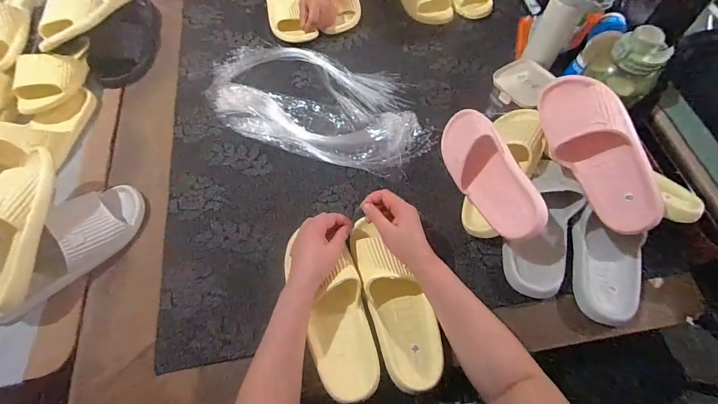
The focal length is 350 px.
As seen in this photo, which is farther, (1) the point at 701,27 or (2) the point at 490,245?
(1) the point at 701,27

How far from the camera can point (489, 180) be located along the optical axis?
1.848 ft

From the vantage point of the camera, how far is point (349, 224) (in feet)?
1.849

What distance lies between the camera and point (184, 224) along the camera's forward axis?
24.39 inches

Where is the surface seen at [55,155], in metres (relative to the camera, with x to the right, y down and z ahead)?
(-0.565, -0.087, 0.659)

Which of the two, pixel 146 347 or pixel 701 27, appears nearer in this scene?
pixel 146 347

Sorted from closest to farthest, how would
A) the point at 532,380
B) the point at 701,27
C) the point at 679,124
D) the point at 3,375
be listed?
the point at 532,380 < the point at 3,375 < the point at 679,124 < the point at 701,27

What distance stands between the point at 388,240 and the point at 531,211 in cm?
20.8

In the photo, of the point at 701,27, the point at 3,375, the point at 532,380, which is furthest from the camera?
the point at 701,27

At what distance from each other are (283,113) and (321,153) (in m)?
0.123

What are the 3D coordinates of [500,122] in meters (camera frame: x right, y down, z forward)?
(0.276, -0.156, 0.687)

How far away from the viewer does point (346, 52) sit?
82.5 cm

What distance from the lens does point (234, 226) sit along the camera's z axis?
2.040ft

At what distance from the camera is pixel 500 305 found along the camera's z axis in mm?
573

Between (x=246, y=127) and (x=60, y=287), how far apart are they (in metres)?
0.397

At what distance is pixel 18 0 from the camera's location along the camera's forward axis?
0.746 m

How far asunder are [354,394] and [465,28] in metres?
0.813

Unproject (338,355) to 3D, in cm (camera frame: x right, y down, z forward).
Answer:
(-2.9, 22.0, 51.3)

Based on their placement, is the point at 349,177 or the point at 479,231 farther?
the point at 349,177

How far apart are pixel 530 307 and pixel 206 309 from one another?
50.9 cm

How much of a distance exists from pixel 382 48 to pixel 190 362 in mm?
736

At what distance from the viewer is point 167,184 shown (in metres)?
0.656

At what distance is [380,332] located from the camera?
523mm
